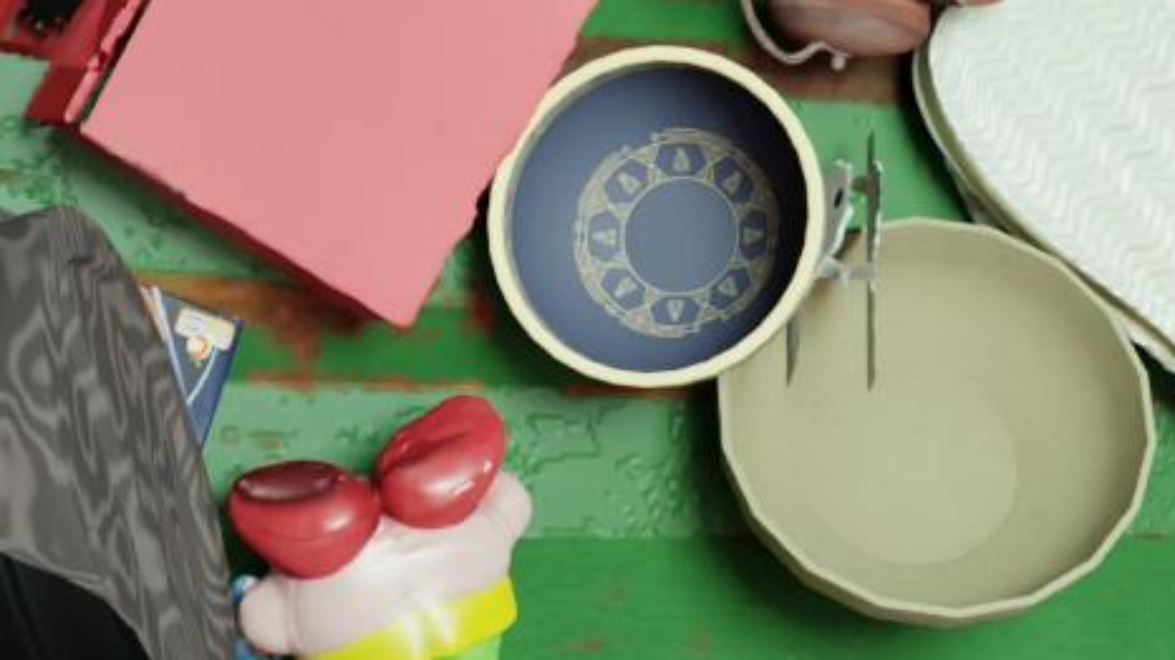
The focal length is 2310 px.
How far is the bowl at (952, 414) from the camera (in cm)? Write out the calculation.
Endpoints: (718, 422), (1154, 422)
Physical size ≈ 15.6 cm
Apparent size = 1154 - 718 = 436 px
Distance from the camera = focal length * physical size / apparent size = 2310 * 15.6 / 436 = 82.7 cm
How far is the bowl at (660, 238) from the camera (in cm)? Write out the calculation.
Endpoints: (486, 217), (831, 217)
Physical size ≈ 11.9 cm
Apparent size = 831 - 486 = 345 px
Distance from the camera = focal length * physical size / apparent size = 2310 * 11.9 / 345 = 79.7 cm
